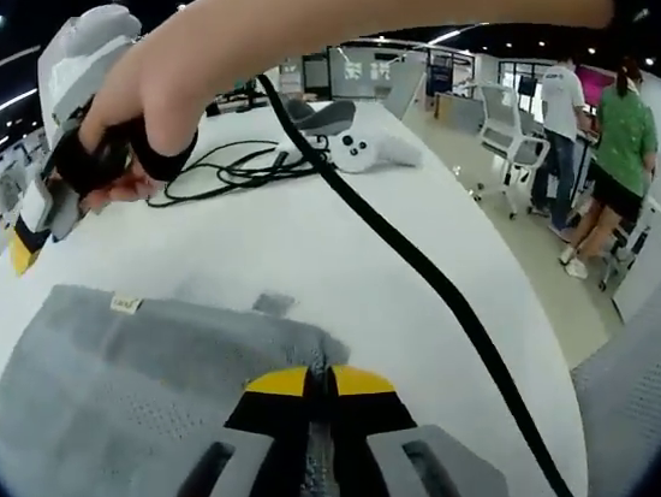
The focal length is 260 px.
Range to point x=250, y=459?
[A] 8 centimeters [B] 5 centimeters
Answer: B
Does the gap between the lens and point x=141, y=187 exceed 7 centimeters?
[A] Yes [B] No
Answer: A
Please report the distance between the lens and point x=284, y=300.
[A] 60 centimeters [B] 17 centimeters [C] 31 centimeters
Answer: B
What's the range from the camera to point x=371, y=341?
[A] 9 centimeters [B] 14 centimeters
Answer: B
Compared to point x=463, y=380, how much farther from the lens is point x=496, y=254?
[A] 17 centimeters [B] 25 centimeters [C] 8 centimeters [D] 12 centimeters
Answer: C
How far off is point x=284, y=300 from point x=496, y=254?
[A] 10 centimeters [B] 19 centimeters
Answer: B
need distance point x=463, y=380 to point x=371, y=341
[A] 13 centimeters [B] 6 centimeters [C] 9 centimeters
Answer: B
